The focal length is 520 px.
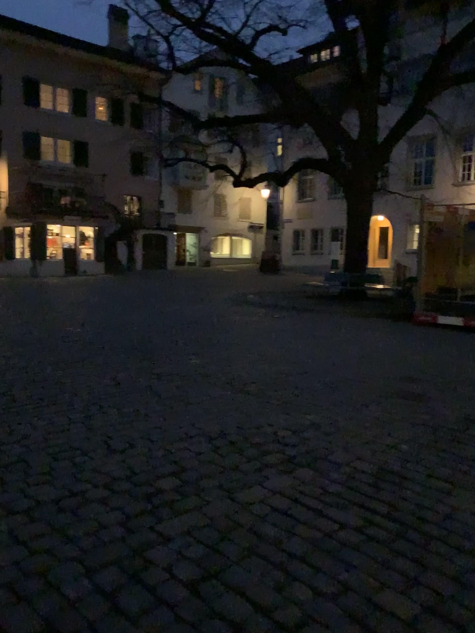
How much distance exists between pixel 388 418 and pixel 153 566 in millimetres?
2610

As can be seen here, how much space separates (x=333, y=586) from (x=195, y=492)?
3.31ft

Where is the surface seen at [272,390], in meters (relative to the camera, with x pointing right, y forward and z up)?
(0.34, 4.96, -0.77)

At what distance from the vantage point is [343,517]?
2.69 m

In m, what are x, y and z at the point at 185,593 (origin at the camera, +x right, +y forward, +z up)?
(-0.20, 2.07, -1.12)

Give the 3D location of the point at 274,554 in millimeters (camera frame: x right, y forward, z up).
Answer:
(170, 2346, -1094)

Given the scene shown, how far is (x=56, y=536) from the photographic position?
244 centimetres

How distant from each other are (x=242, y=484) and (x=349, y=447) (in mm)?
958

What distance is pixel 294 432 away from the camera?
12.8 ft

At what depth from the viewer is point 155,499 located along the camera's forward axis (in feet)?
9.24

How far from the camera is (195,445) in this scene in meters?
3.61

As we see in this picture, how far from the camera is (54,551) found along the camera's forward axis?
2.33 m

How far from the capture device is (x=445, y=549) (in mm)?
2441

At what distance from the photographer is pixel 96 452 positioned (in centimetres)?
341

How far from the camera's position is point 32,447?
345cm
